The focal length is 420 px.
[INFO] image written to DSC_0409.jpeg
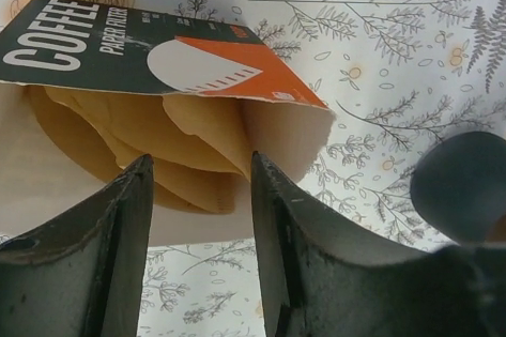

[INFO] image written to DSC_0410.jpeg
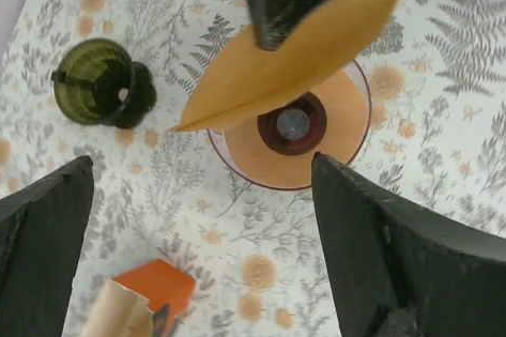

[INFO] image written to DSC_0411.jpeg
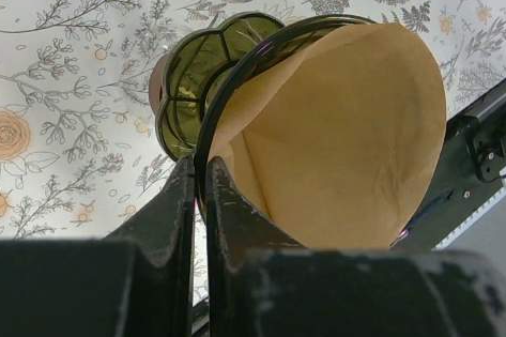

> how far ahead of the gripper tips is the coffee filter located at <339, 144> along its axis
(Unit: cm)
3.1
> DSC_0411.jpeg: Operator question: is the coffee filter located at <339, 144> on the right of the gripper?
Yes
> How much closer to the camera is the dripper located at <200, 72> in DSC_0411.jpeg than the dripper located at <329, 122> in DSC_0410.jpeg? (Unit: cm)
18.3
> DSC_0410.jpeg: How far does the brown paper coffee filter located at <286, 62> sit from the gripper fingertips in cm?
9.9
